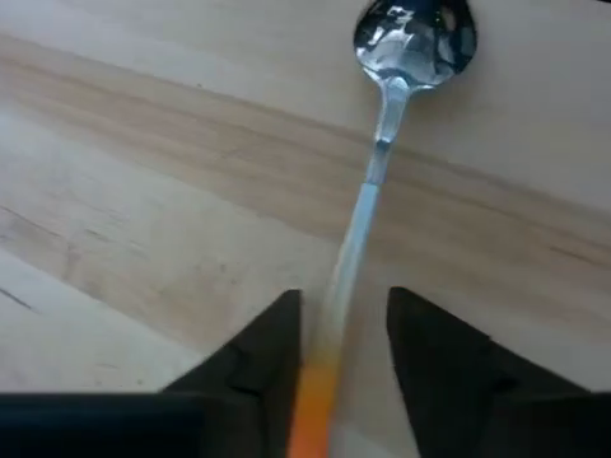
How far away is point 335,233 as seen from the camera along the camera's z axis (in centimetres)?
11.7

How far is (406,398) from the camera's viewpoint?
0.303 feet

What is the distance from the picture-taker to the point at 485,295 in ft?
0.349

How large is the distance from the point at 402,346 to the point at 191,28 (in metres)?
0.126

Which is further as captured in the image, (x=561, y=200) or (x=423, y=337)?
(x=561, y=200)

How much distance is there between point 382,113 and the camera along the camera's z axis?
12.0 centimetres

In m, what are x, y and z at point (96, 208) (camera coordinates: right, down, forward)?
(-0.068, -0.007, 0.134)

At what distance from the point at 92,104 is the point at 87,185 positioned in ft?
0.099

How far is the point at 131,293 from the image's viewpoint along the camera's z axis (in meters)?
0.124

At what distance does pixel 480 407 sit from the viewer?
2.38 inches

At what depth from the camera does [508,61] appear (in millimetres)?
120

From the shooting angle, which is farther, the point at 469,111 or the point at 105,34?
the point at 105,34

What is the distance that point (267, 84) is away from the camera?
0.133 m

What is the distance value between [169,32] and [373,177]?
0.091m

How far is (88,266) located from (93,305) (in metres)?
0.013

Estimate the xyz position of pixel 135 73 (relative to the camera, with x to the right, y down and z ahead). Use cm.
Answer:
(-5.9, -5.4, 14.4)

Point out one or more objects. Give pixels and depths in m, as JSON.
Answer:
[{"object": "spoon", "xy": [378, 153], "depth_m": 0.121}, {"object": "shiny metal bowl", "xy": [414, 40], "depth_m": 0.112}]

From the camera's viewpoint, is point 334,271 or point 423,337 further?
point 334,271
